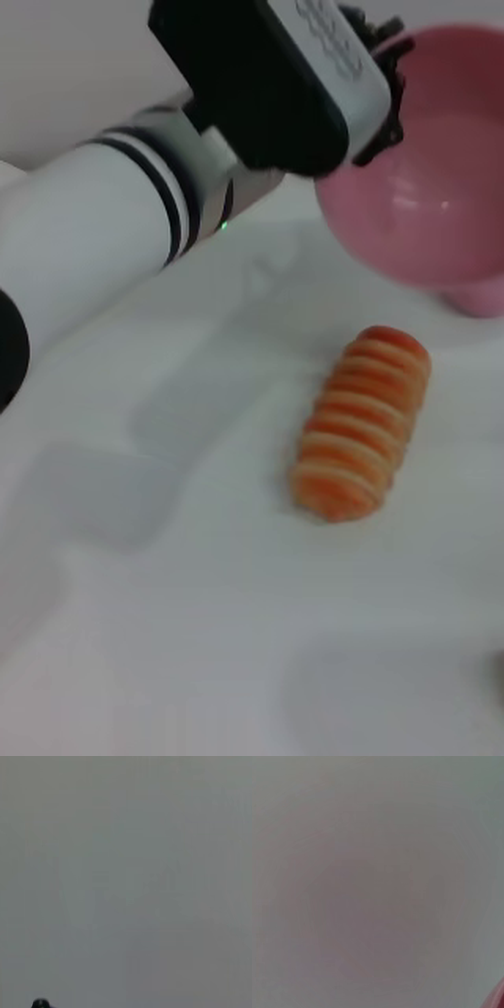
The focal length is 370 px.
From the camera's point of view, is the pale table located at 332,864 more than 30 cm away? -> yes
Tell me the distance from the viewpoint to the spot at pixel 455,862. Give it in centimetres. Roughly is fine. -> about 49 cm
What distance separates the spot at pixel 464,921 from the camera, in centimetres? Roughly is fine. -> about 48 cm
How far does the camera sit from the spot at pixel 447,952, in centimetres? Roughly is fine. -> about 44 cm
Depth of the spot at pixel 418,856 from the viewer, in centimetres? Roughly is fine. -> about 45 cm
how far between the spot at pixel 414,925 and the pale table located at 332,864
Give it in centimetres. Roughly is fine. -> about 12 cm
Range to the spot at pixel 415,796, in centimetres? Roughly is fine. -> about 46 cm
